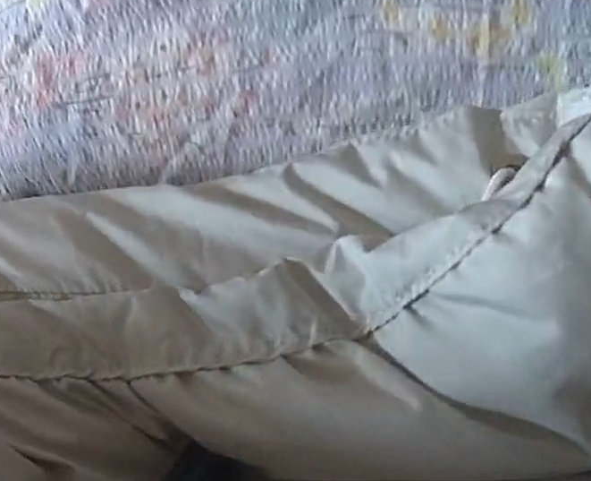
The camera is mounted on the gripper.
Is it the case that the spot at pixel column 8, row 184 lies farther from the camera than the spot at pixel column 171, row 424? yes
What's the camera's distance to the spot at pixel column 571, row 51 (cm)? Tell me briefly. Approximately 13.1 centimeters.
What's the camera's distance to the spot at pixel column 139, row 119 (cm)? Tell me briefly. 15.8 centimeters.
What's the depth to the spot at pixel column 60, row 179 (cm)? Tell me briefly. Looks like 17.3 centimeters.
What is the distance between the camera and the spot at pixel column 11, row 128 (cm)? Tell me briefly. Roughly 16.6 centimeters.
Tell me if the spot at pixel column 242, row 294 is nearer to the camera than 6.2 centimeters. no
